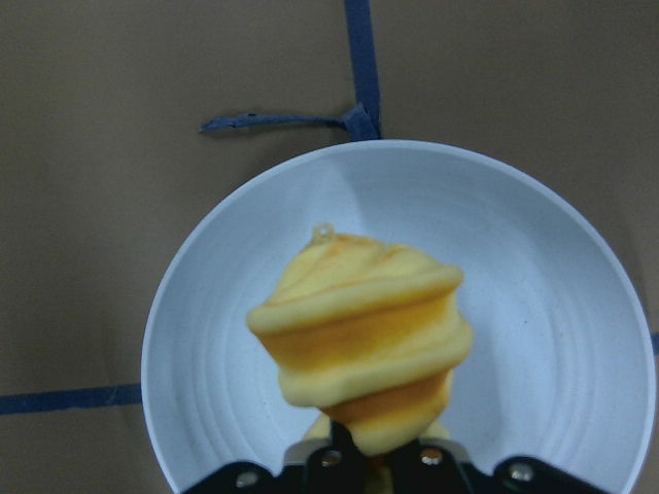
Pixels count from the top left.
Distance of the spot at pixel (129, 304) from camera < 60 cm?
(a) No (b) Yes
(b) Yes
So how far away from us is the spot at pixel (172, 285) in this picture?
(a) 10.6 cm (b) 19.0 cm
(b) 19.0 cm
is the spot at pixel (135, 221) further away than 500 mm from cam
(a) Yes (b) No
(b) No
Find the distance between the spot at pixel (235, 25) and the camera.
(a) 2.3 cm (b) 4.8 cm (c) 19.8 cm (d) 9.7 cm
(c) 19.8 cm
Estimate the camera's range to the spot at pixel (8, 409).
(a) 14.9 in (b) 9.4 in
(b) 9.4 in
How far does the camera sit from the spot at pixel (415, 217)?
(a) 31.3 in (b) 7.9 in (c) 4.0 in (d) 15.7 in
(b) 7.9 in
